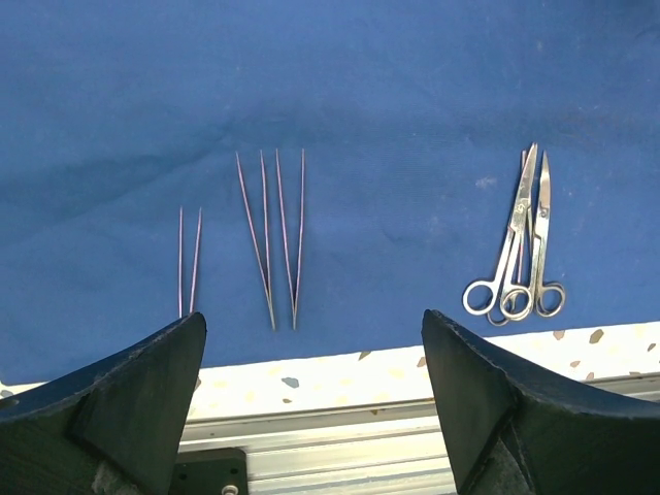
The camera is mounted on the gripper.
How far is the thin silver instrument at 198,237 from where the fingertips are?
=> 158 millimetres.
